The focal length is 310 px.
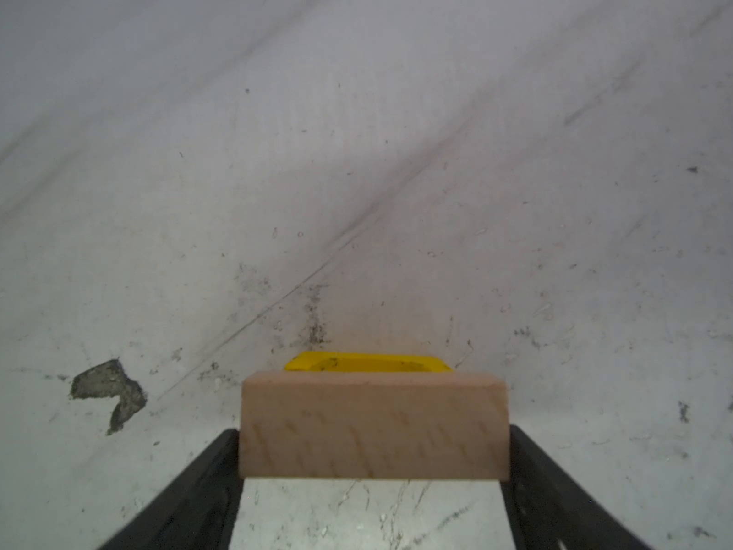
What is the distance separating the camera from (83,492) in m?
0.128

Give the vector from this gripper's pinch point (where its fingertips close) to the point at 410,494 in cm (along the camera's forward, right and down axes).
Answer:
(3.1, 1.9, 3.5)

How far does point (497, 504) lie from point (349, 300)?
97 millimetres

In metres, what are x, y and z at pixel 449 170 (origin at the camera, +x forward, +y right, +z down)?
(0.137, 0.037, -0.044)

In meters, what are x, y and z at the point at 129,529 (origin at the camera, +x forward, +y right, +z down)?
(0.061, -0.046, 0.046)

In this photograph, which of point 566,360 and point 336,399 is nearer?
point 336,399

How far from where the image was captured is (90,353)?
0.133 m

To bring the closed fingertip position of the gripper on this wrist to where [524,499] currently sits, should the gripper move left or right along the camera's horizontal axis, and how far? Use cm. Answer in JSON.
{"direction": "right", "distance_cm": 4.2}

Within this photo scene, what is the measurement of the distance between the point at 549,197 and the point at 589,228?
21 mm

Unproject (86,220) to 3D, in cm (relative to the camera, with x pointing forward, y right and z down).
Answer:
(13.7, -12.5, -2.3)

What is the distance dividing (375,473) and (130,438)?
11.1cm

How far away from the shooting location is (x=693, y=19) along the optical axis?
0.463ft

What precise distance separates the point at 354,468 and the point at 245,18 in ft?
0.594

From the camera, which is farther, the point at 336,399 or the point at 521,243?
the point at 521,243

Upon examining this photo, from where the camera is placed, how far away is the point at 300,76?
0.141 meters

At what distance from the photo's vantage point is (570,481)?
0.235 ft

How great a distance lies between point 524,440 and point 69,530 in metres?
0.177

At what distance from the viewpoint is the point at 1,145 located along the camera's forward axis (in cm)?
14.0

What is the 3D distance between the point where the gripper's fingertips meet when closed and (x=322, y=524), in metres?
0.057

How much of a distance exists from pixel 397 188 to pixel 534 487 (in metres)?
0.107

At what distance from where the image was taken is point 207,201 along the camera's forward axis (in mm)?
137

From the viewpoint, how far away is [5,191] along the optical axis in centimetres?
13.8

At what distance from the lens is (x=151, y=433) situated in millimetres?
130

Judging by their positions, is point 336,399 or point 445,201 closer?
point 336,399

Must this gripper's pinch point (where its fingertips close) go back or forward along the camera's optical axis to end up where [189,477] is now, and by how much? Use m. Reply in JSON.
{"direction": "back", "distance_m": 0.021}
